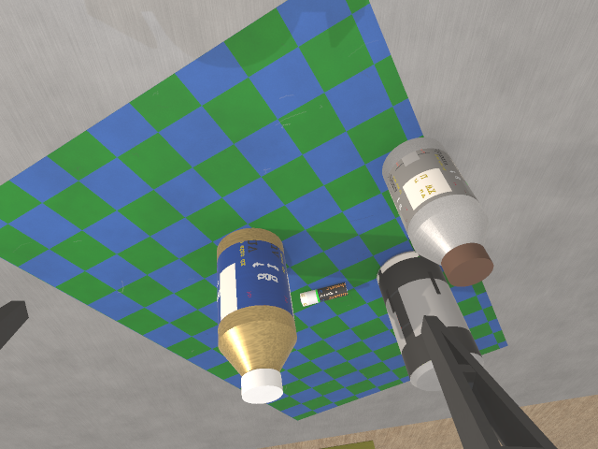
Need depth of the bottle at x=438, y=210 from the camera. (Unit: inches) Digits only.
11.6
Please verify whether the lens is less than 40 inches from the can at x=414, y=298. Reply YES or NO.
YES
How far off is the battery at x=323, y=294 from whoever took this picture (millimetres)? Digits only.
462
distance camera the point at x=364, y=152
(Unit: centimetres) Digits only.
34.9
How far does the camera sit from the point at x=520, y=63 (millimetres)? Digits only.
312
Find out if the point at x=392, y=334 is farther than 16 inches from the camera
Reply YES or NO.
YES
